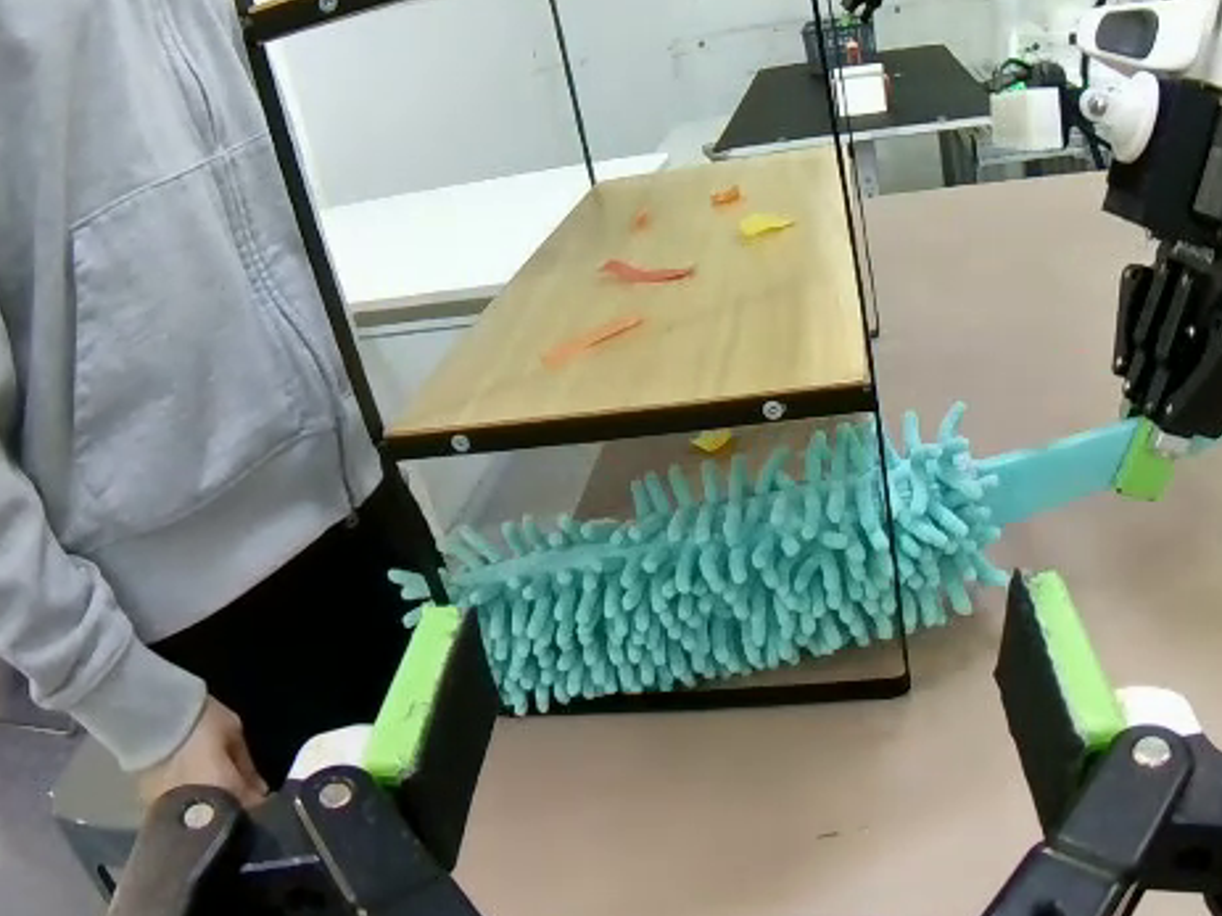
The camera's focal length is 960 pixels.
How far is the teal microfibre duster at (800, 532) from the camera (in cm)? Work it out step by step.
Physical span: about 9.6 cm
Edge pixels: (779, 449), (832, 650)
Apparent span = sqrt((832 - 779)^2 + (650 - 449)^2) = 208 px
Depth = focal length * physical span / apparent span = 960 * 9.6 / 208 = 44.3 cm
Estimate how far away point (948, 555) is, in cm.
39.5
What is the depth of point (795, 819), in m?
0.35
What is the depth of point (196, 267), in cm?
50.6
